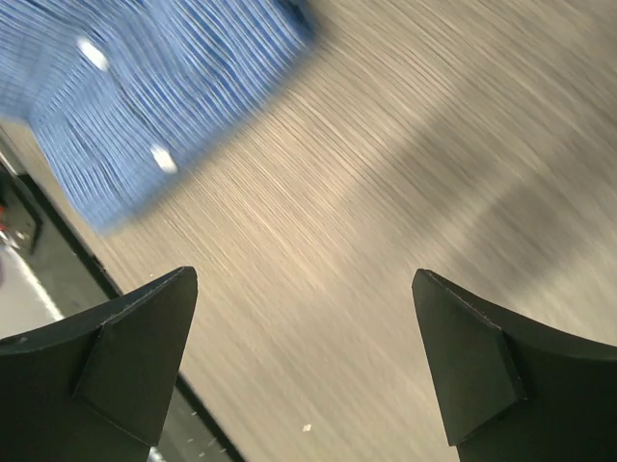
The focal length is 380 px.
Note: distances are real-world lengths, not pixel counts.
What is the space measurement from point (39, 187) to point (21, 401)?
46.2 centimetres

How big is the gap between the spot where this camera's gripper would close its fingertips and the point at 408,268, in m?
0.089

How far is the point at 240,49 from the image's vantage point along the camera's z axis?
21.8cm

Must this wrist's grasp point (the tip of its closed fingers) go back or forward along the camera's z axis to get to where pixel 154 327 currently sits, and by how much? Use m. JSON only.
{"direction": "back", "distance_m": 0.039}

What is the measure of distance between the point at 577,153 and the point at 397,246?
96mm

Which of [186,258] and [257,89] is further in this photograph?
[186,258]

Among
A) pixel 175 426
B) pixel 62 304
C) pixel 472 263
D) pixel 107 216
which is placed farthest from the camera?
pixel 62 304

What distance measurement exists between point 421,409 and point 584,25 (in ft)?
0.709

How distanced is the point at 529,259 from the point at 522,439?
0.128 meters

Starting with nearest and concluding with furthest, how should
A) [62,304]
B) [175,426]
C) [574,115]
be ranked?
[574,115] → [175,426] → [62,304]

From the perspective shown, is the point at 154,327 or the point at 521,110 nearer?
the point at 154,327

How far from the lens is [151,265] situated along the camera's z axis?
1.144 ft

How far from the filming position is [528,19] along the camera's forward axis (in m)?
0.159

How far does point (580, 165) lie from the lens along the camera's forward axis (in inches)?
6.38

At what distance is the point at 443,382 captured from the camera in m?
0.116

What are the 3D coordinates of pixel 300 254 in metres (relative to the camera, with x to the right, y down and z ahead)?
(-0.007, 0.016, 0.254)

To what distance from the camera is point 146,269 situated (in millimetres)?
355

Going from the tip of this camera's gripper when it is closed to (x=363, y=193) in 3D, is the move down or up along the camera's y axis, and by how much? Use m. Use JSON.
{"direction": "up", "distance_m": 0.039}

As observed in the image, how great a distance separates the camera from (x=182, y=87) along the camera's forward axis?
0.243 m

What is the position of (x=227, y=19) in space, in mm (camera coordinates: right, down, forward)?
(-48, -122, 217)

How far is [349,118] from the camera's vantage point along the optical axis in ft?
0.696

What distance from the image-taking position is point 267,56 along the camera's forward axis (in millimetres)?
213

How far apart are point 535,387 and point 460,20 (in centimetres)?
16.5

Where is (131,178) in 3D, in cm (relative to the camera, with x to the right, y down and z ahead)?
(-13.1, -3.8, 27.6)

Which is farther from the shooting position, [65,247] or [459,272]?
[65,247]

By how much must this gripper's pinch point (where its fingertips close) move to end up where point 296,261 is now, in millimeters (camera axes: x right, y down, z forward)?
(-6, 3, 108)
